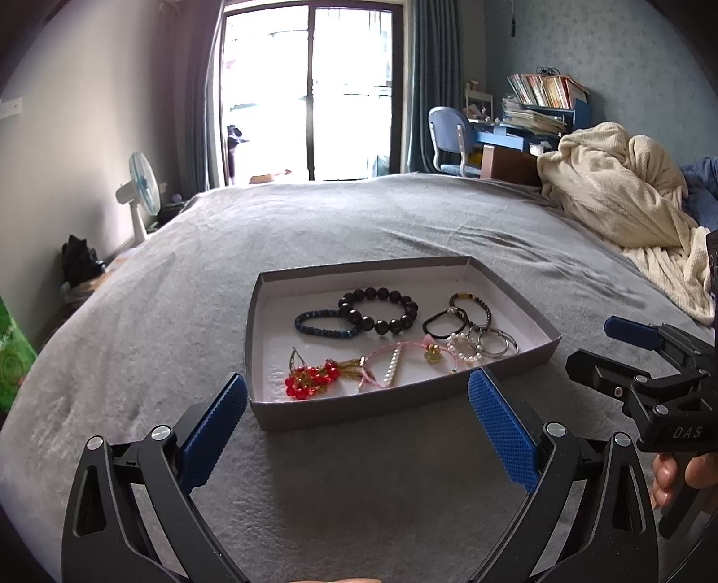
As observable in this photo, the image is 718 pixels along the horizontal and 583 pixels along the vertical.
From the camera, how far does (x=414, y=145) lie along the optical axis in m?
2.084

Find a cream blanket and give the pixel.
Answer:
[628, 193]

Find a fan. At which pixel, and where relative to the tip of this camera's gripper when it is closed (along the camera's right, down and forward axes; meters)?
[144, 189], offset (-1.243, -0.656, 1.018)

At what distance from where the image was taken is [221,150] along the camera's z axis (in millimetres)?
2065

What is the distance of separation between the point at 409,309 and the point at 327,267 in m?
0.111

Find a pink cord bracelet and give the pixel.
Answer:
(410, 344)

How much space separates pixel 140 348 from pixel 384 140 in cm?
263.1

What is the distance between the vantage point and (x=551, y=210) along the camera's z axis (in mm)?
894

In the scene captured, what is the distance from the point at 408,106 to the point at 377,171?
2.295ft

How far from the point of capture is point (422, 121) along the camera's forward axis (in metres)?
1.944

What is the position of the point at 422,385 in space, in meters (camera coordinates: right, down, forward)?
(0.045, 0.064, 0.187)

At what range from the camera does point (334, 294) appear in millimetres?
342

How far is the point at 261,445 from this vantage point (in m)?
0.170

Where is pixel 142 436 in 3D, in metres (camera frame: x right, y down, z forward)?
(-0.176, 0.113, 0.151)

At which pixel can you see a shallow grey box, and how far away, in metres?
[359,411], 0.186 metres

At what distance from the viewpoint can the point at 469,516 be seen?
0.408 ft

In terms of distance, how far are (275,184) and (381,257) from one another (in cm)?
64.8

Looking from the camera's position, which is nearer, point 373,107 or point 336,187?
point 336,187

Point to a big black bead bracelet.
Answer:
(379, 311)

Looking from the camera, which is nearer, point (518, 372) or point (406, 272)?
point (518, 372)

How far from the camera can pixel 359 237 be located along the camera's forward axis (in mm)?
515

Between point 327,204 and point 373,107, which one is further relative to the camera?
point 373,107

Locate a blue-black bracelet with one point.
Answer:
[326, 324]
